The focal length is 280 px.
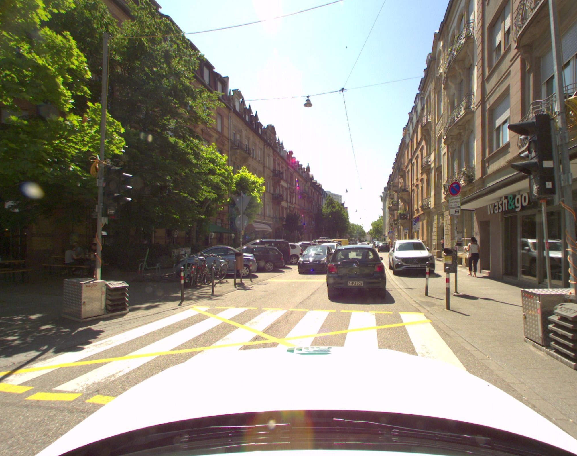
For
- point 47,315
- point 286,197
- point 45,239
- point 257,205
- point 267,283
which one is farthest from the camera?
point 286,197

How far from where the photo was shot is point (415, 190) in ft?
105

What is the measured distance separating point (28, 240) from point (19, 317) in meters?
10.9

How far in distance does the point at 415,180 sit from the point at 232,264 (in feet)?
94.0

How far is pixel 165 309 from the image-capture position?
6820mm

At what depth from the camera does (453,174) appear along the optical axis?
17.5 metres

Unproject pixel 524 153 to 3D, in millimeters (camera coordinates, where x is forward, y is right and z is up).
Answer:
(3949, 3514, 1093)

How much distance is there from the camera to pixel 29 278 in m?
12.0

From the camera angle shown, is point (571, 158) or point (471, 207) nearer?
point (571, 158)

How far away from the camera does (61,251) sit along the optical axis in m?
14.8

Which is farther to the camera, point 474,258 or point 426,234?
point 426,234

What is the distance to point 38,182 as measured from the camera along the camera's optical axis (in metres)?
7.06

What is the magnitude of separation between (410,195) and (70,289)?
114ft

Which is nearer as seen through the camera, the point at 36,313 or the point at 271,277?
the point at 36,313

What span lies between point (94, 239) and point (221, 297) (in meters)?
11.6

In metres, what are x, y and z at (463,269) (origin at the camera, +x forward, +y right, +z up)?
(13.76, 9.13, -2.15)

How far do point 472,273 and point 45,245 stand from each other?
66.1ft

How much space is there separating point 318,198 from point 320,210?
5.42m

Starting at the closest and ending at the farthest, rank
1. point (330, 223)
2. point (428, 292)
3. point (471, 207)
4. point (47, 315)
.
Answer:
1. point (47, 315)
2. point (428, 292)
3. point (471, 207)
4. point (330, 223)

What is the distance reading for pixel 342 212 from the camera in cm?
7377

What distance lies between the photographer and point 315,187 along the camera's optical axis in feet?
240

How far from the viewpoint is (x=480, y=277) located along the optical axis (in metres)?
10.8

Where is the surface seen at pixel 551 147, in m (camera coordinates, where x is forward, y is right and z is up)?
(4.03, 4.02, 1.21)
